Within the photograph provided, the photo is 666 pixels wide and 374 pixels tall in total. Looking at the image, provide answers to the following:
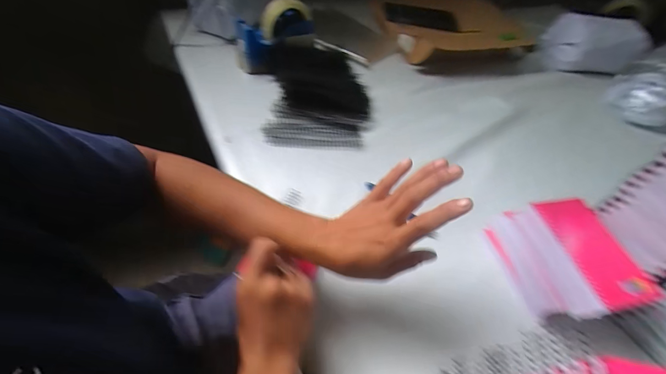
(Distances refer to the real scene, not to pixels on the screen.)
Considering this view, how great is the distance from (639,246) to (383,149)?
35.5 centimetres

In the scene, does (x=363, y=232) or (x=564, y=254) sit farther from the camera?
(x=564, y=254)

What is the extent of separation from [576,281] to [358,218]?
0.246 metres

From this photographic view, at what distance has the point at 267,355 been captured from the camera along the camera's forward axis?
10.74 inches

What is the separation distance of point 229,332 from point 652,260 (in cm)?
53.4

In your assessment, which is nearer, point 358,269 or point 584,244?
point 358,269

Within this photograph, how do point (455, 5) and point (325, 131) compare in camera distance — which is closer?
point (325, 131)

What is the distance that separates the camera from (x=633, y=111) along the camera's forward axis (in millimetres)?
679

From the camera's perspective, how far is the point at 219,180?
1.133 feet

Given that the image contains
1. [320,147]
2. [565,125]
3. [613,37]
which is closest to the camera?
[320,147]

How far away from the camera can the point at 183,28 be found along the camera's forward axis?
741mm

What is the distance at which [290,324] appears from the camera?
28.4 cm

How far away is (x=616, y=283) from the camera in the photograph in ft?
1.125

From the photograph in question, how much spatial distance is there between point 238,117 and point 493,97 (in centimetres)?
51.3

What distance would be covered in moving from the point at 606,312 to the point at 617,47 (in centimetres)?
71.2

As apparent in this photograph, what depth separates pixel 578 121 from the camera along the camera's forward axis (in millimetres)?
682

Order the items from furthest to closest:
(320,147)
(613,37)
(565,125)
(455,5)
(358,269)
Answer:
1. (455,5)
2. (613,37)
3. (565,125)
4. (320,147)
5. (358,269)

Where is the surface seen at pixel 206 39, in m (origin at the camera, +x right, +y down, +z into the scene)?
(-0.284, -0.331, 0.725)

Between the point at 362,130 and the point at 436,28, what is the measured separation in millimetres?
375

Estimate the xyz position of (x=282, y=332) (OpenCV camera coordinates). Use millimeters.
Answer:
(-44, 126, 279)

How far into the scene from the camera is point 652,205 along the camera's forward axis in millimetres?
348

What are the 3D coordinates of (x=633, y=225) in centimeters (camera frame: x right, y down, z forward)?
(34.2, 4.4, 36.7)

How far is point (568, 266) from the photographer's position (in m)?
0.355
